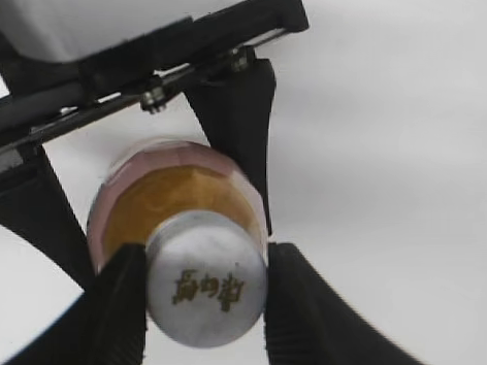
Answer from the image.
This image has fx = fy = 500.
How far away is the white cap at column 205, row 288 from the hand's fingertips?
approx. 0.4 in
